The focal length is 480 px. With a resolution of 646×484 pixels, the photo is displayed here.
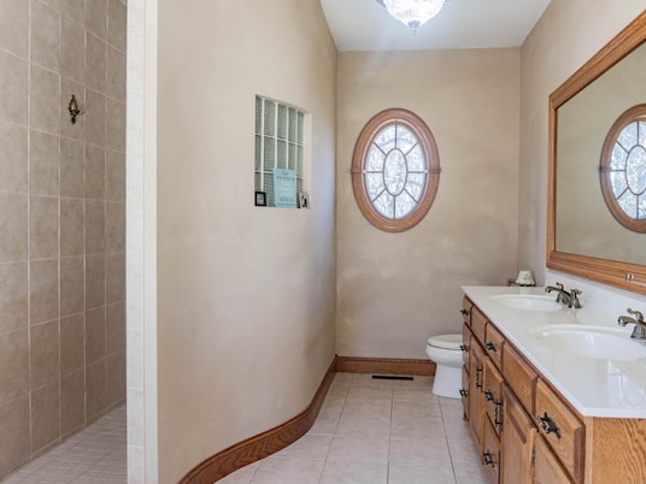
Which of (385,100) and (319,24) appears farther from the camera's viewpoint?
(385,100)

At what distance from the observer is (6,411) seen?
2397mm

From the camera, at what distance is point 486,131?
390cm

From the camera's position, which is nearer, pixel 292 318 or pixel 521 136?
pixel 292 318

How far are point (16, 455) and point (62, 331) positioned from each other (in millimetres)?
647

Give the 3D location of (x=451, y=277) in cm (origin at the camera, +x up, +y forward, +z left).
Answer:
(-30, 396, -108)

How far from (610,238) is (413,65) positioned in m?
2.48

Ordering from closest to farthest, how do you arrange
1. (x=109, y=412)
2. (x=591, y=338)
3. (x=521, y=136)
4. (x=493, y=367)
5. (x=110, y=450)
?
(x=591, y=338) → (x=493, y=367) → (x=110, y=450) → (x=109, y=412) → (x=521, y=136)

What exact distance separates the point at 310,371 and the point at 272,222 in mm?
1081

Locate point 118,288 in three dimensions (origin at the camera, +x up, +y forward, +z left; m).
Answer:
(-0.31, 3.29, 1.38)

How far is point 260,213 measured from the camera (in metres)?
2.55

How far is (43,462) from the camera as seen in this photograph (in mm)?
2545

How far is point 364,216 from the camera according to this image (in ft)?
13.3

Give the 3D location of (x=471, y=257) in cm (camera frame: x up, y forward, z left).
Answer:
(-13, 393, -125)

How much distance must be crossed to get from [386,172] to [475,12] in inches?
54.1

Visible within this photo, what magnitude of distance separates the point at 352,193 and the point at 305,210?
1128 millimetres

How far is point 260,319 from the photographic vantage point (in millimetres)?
2567

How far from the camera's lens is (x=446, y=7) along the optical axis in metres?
3.21

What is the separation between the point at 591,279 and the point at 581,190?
1.56 feet

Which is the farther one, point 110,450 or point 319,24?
point 319,24

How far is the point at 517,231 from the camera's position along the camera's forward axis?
3.84 metres

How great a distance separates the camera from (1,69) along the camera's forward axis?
7.69ft

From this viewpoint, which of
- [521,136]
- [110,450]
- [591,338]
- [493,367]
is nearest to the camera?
[591,338]
